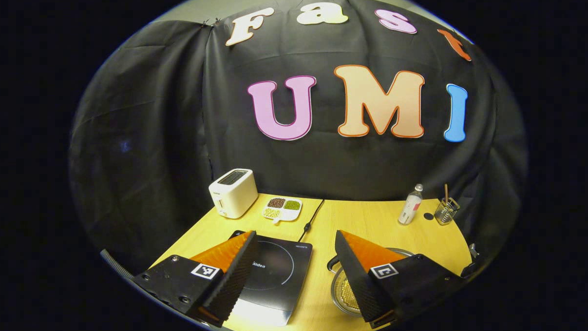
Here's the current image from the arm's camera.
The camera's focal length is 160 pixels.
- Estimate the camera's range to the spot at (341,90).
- 47.3 cm
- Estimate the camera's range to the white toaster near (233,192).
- 55.1 cm
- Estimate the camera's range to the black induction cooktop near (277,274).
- 29.8 cm
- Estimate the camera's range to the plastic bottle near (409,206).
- 40.9 cm
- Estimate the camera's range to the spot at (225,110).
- 63.8 cm
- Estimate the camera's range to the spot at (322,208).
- 62.4 cm
